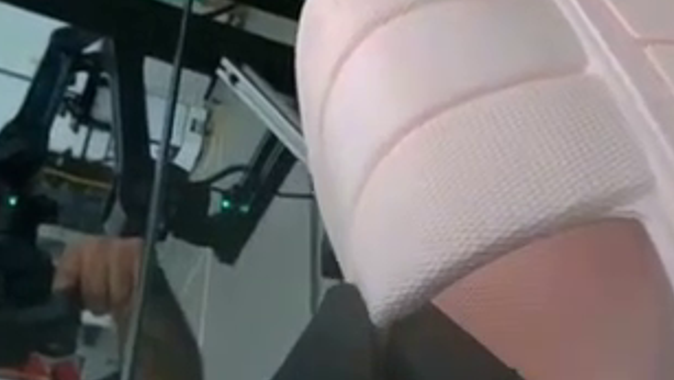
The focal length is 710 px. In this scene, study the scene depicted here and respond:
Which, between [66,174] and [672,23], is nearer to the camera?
[672,23]

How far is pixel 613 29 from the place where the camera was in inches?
4.47

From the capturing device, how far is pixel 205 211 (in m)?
0.78

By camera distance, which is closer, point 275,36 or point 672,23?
point 672,23

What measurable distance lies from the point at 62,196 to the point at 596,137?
0.67 m

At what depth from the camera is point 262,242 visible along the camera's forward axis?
74.8 centimetres

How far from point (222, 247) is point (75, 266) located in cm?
17.6

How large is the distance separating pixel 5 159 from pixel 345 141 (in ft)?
2.16

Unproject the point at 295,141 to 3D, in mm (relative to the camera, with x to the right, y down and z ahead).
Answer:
(-35, -39, 582)

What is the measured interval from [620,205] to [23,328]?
2.109 ft

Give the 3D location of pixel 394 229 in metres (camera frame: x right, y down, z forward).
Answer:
(0.008, 0.006, 0.102)

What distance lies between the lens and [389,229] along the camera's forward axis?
102 mm

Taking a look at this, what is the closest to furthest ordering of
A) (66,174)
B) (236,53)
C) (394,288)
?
(394,288)
(236,53)
(66,174)

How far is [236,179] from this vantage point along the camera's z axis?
2.538 feet

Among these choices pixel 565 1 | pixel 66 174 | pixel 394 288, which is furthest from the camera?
pixel 66 174

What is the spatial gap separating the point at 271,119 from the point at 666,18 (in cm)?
49.0

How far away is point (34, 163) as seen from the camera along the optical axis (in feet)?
2.27

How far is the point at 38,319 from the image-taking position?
25.41 inches

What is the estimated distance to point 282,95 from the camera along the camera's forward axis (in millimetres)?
606

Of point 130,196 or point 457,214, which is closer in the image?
point 457,214

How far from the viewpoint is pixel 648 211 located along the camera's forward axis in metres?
0.10

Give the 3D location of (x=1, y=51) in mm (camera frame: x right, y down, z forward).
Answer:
(-2327, -955, 4802)

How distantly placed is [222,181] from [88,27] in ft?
0.84
